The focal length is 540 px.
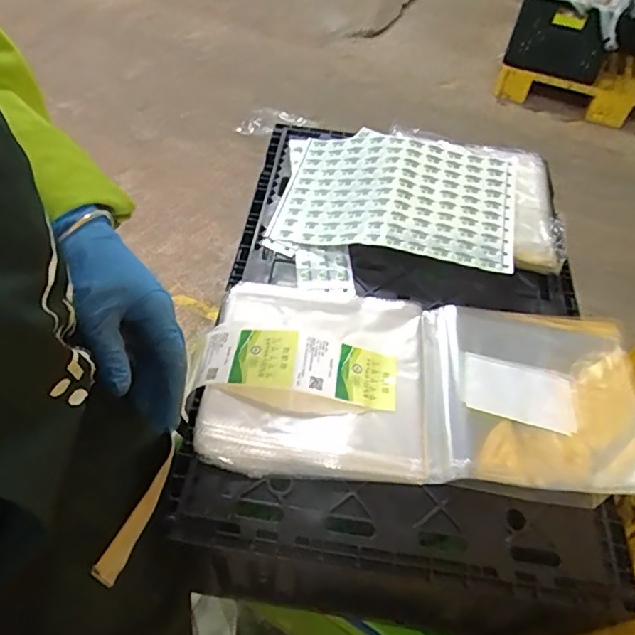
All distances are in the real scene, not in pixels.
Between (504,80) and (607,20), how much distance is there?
0.394 meters

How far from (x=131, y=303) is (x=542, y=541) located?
385 millimetres

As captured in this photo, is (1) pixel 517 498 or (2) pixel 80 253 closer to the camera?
(2) pixel 80 253

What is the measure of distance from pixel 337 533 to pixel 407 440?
0.102 m

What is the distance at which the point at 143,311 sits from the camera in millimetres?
382

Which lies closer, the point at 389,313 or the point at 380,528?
the point at 380,528

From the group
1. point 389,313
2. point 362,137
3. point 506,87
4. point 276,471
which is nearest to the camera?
point 276,471

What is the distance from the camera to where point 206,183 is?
75.45 inches

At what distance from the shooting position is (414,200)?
66.0 cm

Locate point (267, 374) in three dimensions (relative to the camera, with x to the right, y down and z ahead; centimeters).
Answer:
(-4.7, 5.3, 50.6)

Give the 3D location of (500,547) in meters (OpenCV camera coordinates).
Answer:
(0.153, 0.192, 0.452)

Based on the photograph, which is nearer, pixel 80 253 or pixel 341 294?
pixel 80 253

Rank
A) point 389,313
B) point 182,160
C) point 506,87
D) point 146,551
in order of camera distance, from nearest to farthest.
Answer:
point 146,551
point 389,313
point 182,160
point 506,87

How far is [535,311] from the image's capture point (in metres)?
0.598

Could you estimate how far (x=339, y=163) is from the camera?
0.719m

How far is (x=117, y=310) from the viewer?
370 mm

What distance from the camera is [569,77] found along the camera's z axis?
2.048m

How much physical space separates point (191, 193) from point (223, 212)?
187mm

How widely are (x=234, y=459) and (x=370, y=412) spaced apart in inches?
5.16

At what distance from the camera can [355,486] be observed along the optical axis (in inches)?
18.55

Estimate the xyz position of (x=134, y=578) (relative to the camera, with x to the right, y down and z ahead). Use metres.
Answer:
(-0.141, 0.201, 0.413)

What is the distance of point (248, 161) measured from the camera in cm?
190.6

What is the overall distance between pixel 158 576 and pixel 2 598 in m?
0.158
